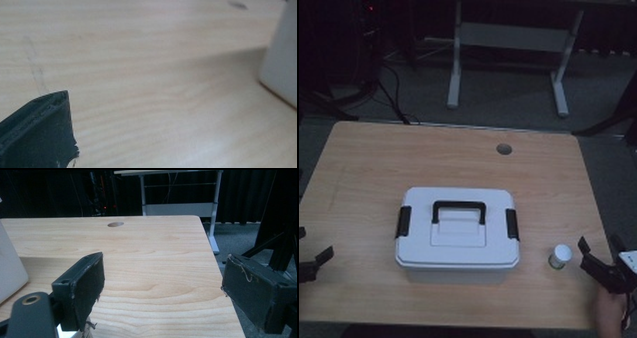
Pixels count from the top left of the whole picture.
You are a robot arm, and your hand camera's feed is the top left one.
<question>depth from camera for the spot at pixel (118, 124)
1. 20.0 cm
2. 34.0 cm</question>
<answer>1. 20.0 cm</answer>
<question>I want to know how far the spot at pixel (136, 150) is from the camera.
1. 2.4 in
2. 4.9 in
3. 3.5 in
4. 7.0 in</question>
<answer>4. 7.0 in</answer>
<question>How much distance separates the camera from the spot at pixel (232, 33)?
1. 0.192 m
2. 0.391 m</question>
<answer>2. 0.391 m</answer>
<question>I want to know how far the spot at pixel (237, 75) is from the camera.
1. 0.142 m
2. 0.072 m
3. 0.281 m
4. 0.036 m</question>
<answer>3. 0.281 m</answer>
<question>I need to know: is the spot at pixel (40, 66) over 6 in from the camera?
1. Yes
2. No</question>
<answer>1. Yes</answer>
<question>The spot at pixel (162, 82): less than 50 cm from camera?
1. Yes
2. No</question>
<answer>1. Yes</answer>
